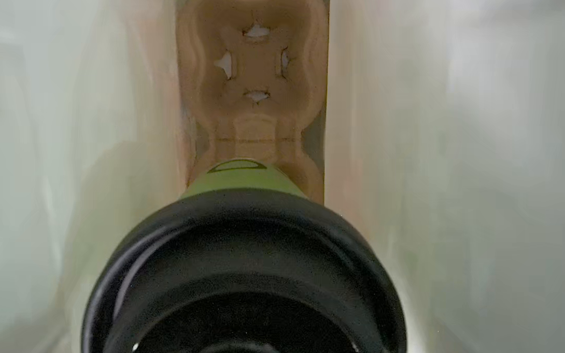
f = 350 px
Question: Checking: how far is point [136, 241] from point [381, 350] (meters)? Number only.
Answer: 0.057

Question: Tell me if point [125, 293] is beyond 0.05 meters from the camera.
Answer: yes

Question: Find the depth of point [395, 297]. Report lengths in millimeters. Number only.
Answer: 87

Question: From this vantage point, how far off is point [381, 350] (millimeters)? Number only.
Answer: 75

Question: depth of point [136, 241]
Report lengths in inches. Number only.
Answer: 3.0

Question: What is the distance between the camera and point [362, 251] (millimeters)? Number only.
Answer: 85

